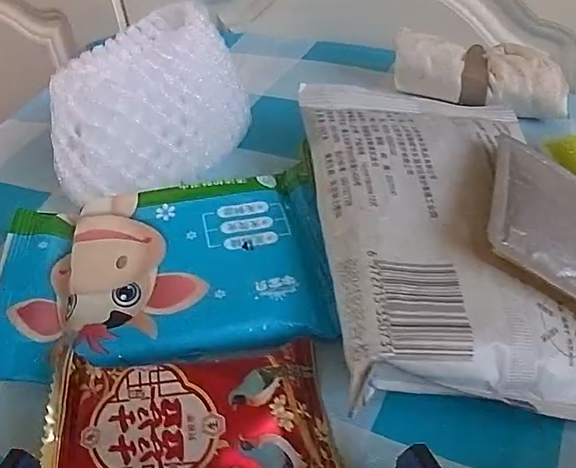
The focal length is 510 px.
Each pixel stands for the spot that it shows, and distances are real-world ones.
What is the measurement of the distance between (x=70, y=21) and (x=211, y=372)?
0.41m

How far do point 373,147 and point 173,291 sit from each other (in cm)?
8.4

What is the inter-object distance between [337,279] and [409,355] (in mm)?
31

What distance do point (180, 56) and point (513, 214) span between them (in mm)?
134

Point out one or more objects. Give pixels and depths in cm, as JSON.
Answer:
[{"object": "red snack wrapper", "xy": [196, 442], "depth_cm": 11.3}]

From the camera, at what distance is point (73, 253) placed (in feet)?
0.53

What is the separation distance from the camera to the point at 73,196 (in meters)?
0.20

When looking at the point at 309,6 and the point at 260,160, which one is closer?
the point at 260,160

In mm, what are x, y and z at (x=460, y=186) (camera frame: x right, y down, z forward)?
(58, -17, 165)

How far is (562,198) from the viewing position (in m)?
0.16

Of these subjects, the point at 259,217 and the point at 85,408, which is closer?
the point at 85,408

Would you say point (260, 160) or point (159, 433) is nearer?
point (159, 433)

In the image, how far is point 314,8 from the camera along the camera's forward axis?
0.34 meters

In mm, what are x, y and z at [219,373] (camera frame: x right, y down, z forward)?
(-17, 36, 126)

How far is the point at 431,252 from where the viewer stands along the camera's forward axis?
0.479 ft

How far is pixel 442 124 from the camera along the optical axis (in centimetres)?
19.0

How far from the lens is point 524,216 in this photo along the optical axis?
0.481 ft

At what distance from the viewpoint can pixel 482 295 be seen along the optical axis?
137mm
